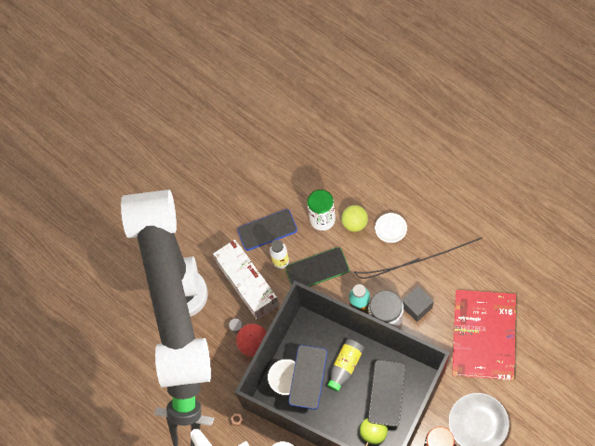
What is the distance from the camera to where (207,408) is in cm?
254.5

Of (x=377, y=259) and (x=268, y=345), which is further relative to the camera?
(x=377, y=259)

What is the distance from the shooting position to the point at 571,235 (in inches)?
104.27

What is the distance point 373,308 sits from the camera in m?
2.462

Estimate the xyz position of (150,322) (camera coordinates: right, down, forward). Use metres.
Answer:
(-0.372, 0.252, 2.638)

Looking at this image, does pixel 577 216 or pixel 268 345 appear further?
pixel 577 216

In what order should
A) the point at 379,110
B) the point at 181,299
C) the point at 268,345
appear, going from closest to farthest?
1. the point at 181,299
2. the point at 268,345
3. the point at 379,110

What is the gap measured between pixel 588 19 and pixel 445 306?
925 mm

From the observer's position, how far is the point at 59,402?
257.6cm

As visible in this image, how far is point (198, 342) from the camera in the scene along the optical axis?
2.216 m

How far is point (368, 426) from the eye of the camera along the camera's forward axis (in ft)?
7.989

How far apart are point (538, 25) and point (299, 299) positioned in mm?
1037

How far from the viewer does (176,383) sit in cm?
221.4

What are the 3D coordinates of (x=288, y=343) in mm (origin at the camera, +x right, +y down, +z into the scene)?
(-22, 299, 2590)

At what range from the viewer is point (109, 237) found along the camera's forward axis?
8.973ft

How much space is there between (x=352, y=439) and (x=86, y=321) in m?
0.734

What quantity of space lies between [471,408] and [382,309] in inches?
12.77
